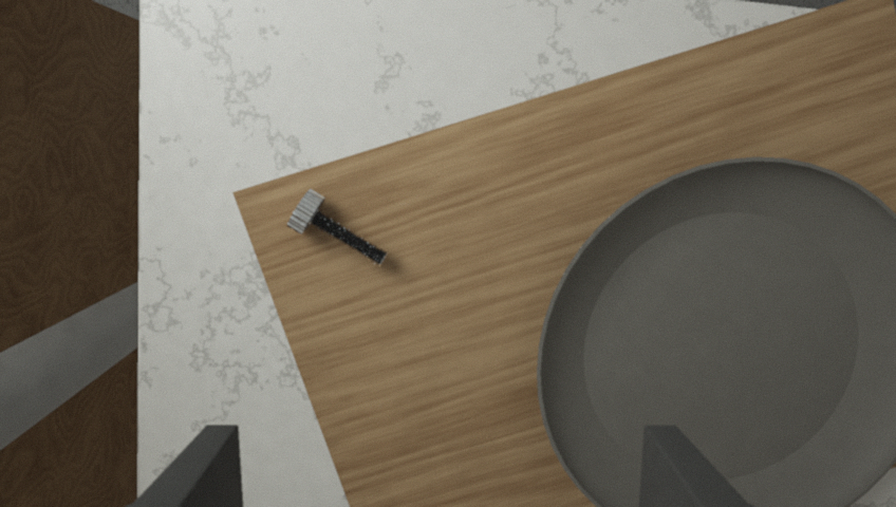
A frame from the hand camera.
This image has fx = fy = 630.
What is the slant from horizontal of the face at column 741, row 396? approx. 0 deg
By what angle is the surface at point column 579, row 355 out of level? approx. 21 deg
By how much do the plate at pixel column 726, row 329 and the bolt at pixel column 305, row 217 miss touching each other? approx. 9cm
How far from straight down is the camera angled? approx. 11 deg
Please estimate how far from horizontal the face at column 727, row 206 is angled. approx. 22 deg
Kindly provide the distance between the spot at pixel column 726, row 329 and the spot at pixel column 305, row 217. approx. 25cm
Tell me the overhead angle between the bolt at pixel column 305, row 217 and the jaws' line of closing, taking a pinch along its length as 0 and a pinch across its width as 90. approx. 32 deg
